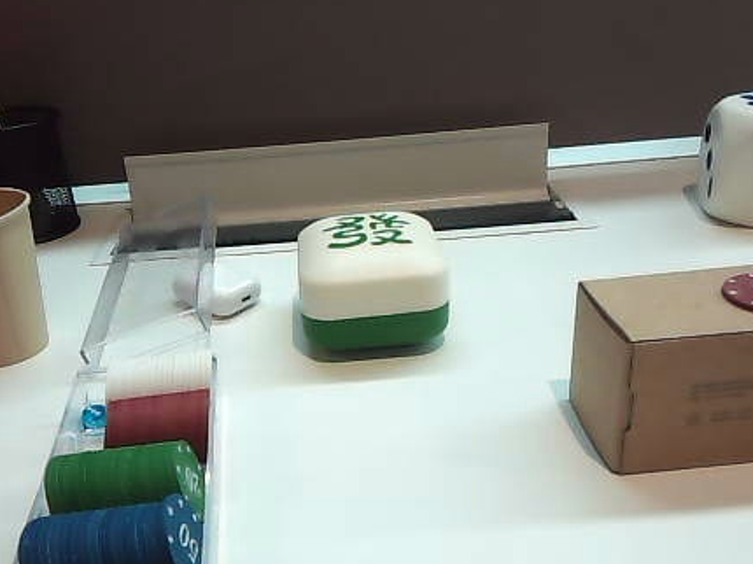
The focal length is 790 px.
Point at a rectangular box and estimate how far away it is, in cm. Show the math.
Pixel: (685, 377)
Opposite edges: (711, 270), (729, 462)
Apparent size = sqrt((729 - 711)^2 + (462 - 270)^2) = 193 px
True size ≈ 8.8 cm
Depth = focal length * true size / apparent size = 790 * 8.8 / 193 = 36.0 cm
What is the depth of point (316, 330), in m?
0.454
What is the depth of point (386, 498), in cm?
35.4
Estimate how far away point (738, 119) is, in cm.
56.2
